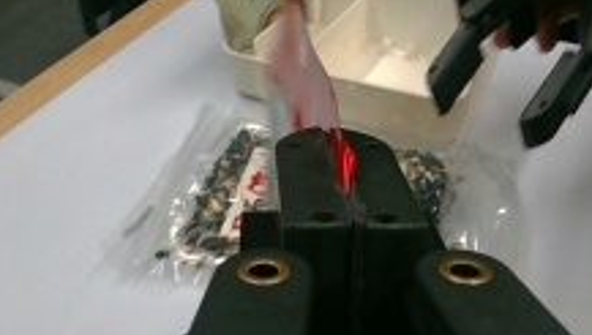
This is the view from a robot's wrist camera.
Tell me the depth offset from the spot at (486, 162) to the spot at (45, 1).
Options: 187.2 cm | 47.7 cm | 370.8 cm | 94.5 cm
187.2 cm

The spot at (42, 151) — depth?
Options: 51.1 cm | 106.7 cm | 223.0 cm
51.1 cm

Looking at this photo, what's the depth of the spot at (506, 58)?
Options: 462.1 cm | 60.8 cm | 235.0 cm | 119.5 cm
60.8 cm

Is the separation between the spot at (159, 23) and the camera under 100 cm?
Options: No | Yes
Yes

Guess how far the spot at (301, 194) is from the lens.
Options: 16.4 cm | 9.5 cm
9.5 cm

